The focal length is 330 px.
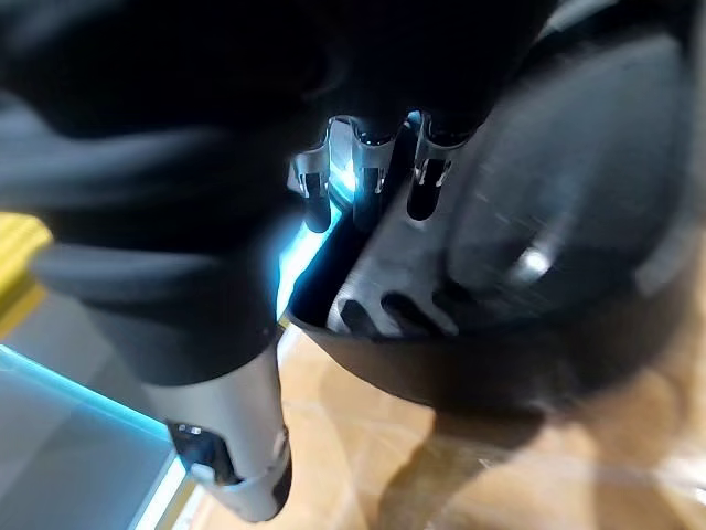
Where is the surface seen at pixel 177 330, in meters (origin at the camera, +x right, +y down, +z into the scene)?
(-0.033, 0.011, 0.066)

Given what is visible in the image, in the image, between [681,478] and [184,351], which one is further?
[681,478]

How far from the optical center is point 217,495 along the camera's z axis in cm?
9.0

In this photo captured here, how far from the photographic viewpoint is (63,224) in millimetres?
54

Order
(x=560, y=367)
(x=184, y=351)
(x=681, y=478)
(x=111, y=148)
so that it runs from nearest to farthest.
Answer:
(x=111, y=148) → (x=184, y=351) → (x=681, y=478) → (x=560, y=367)

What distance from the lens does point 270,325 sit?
3.00 inches

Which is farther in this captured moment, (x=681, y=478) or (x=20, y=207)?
(x=681, y=478)

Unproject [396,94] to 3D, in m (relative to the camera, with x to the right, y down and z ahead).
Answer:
(0.011, -0.040, 0.074)

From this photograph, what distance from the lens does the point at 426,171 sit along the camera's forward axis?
16.0 cm

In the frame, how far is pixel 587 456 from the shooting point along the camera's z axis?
17.2 centimetres

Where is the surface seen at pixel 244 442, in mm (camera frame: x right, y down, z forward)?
(-26, 43, 86)

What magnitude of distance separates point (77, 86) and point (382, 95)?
0.054m

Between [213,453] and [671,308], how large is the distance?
19.4 centimetres

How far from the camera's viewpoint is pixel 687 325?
172 mm

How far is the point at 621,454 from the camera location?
0.533ft

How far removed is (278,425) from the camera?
0.094 meters

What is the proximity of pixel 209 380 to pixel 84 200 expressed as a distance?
4.3cm

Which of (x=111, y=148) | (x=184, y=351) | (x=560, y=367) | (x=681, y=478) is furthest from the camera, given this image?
(x=560, y=367)

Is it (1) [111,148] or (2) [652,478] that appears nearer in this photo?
(1) [111,148]

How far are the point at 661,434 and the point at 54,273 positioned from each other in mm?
235

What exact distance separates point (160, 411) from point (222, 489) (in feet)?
0.091

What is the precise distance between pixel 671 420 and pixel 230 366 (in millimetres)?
203

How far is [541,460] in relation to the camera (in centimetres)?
18.5
